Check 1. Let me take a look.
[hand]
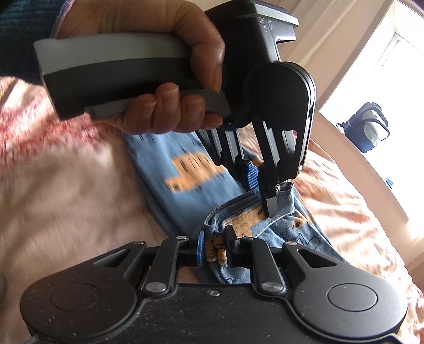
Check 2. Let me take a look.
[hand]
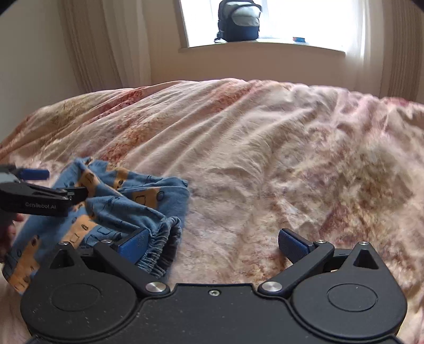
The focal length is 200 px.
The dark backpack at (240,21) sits 1152 millimeters from the camera.
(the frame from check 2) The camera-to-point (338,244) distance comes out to 146 millimeters.
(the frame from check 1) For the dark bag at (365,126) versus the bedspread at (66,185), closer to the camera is the bedspread.
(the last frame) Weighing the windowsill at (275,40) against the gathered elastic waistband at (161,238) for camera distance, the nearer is the gathered elastic waistband.
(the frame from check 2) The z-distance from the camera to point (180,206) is 188 millimeters.
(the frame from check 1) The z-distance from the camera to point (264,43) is 100 millimeters.
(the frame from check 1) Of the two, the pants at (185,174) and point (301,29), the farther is point (301,29).
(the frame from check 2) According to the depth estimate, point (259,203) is 193 millimeters from the camera.
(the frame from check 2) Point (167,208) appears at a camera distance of 184 millimeters.
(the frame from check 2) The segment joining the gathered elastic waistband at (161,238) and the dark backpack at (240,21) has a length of 1663 millimeters.
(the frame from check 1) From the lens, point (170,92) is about 100 millimeters away.
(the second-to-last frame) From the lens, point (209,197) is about 216 millimeters away.
